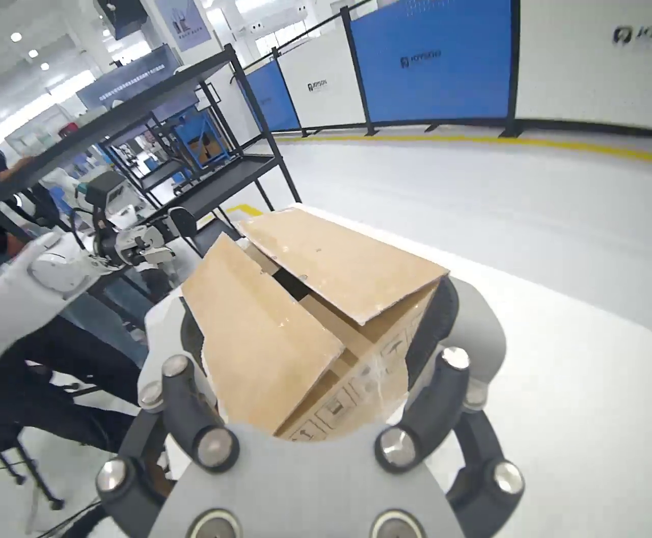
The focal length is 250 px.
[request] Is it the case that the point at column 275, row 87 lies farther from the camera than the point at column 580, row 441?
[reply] yes
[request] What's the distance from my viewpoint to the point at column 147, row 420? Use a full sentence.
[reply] The estimated depth of the point at column 147, row 420 from the camera is 3.0 in.
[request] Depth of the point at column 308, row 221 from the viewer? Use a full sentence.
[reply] Seen from the camera, the point at column 308, row 221 lies at a depth of 15.2 in.
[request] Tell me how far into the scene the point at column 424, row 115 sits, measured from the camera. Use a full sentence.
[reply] The depth of the point at column 424, row 115 is 88.7 in.
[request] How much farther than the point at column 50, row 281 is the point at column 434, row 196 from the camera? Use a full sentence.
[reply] Measured from the camera, the point at column 434, row 196 sits behind the point at column 50, row 281 by 47.7 in.
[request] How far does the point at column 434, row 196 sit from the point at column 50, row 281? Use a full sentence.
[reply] The point at column 434, row 196 lies at a distance from the point at column 50, row 281 of about 71.6 in.
